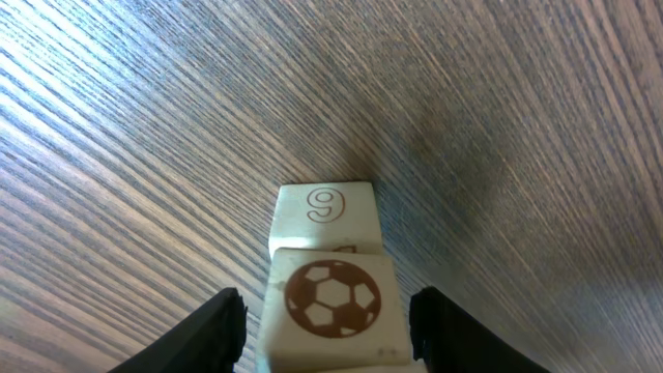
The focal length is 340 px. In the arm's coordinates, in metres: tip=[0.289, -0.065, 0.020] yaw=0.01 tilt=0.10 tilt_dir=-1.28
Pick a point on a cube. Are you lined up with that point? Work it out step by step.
Cube: at (325, 212)
Where the gripper would land: (327, 229)
Error right in the image ≈ -0.001 m
Error up in the image ≈ 0.021 m
Image right, in the arm's axes = (cos(yaw), sin(yaw)) = (cos(0.01), sin(0.01)) = (1.000, 0.010)
Image up, in the arm's axes = (-sin(yaw), cos(yaw)) = (-0.010, 1.000)
Move = error right × image right + error up × image up = -0.001 × (1.000, 0.010) + 0.021 × (-0.010, 1.000) = (-0.001, 0.021) m
Goal = tip + move = (0.289, -0.065) + (-0.001, 0.021) = (0.288, -0.044) m
Length of the move = √((-0.001)² + 0.021²) = 0.021 m
Lined up (within 0.02 m)? 0.021 ≥ 0.02, so no
